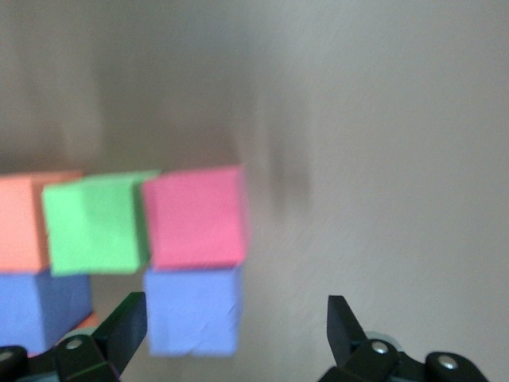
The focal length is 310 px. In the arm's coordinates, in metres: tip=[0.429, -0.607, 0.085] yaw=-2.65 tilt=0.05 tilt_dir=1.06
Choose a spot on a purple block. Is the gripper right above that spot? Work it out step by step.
Purple block: at (194, 309)
Going straight down, the gripper lands at: (249, 255)
Gap right in the image ≈ -0.031 m
Gap up in the image ≈ -0.014 m
Image right, in the arm's axes = (cos(yaw), sin(yaw)) = (cos(-2.65), sin(-2.65)) = (-0.882, -0.472)
Image up, in the arm's axes = (-sin(yaw), cos(yaw)) = (0.472, -0.882)
Move = gap right × image right + gap up × image up = -0.031 × (-0.882, -0.472) + (-0.014) × (0.472, -0.882) = (0.021, 0.027) m
New position = tip + move = (0.429, -0.607) + (0.021, 0.027) = (0.450, -0.580) m
Length of the move = √(0.021² + 0.027²) = 0.034 m
Lined up (within 0.02 m)? 0.034 ≥ 0.02, so no
